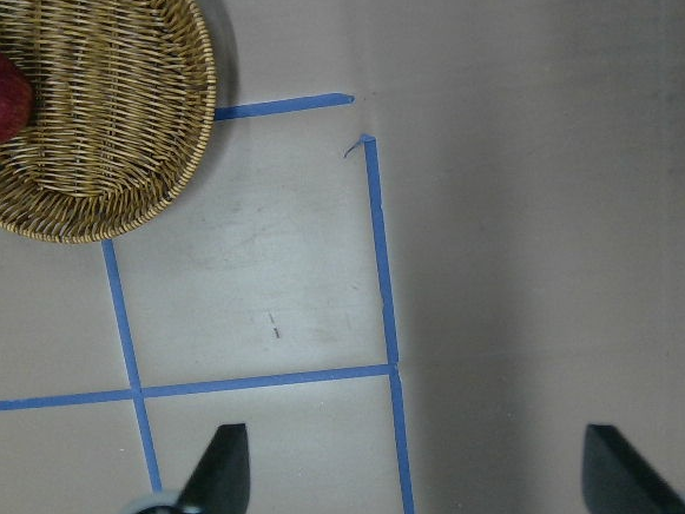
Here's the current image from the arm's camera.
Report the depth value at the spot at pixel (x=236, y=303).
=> 48.3 cm
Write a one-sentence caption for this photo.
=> A woven basket with a red item inside sits on a pale surface marked with lines of blue tape.
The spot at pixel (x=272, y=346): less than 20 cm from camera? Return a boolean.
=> False
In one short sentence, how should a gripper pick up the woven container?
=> Grip it gently by the rim and keep it level so that the red item inside doesn't roll out.
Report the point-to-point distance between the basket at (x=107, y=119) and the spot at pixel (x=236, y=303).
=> 18.2 cm
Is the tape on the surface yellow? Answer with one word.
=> No
